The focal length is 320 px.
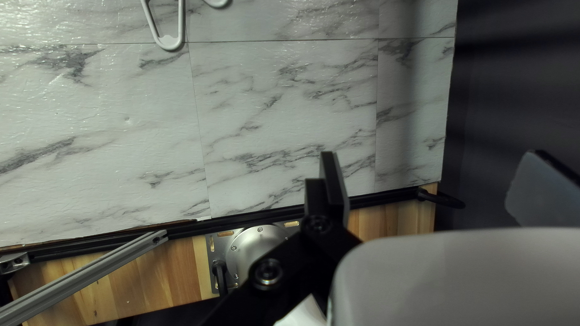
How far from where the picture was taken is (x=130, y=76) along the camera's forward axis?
45.6cm

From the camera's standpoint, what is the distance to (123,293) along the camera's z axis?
54.1cm

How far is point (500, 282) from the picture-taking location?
0.065m

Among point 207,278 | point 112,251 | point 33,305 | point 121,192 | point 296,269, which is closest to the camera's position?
point 296,269

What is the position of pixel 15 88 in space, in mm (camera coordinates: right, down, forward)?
(-362, -103, 421)

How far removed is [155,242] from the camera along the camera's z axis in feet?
1.656

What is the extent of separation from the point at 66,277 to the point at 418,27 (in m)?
0.658

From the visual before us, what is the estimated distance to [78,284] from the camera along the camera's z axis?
1.312 ft

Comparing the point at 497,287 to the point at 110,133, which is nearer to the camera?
the point at 497,287

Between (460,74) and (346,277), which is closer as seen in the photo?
(346,277)

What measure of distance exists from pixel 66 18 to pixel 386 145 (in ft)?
1.756

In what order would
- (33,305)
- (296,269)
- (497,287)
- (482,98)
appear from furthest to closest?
1. (482,98)
2. (33,305)
3. (296,269)
4. (497,287)

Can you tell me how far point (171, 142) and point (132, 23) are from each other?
173mm

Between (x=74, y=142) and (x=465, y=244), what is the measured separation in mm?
522

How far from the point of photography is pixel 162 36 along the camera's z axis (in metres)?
0.453

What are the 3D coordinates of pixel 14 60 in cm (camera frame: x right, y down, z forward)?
(-35.7, -13.7, 41.3)

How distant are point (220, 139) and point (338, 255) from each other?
1.477 feet

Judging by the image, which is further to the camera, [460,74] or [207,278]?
[460,74]

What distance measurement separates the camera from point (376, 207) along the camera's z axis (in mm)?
642

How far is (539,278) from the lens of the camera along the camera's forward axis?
6.6 cm

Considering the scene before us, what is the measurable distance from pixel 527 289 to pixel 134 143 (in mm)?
507

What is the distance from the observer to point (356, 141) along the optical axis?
0.591 metres

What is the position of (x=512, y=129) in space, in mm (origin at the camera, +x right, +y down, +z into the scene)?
(435, -74, 632)
